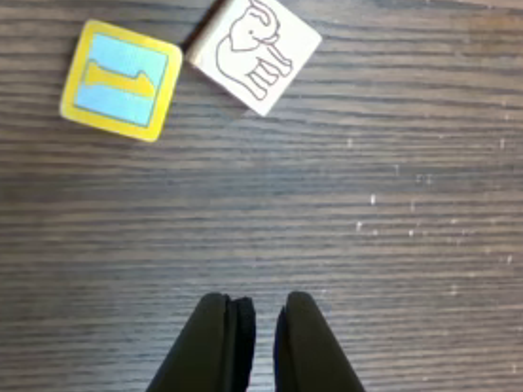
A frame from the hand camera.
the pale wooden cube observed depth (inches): 7.2
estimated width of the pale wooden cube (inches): 1.2
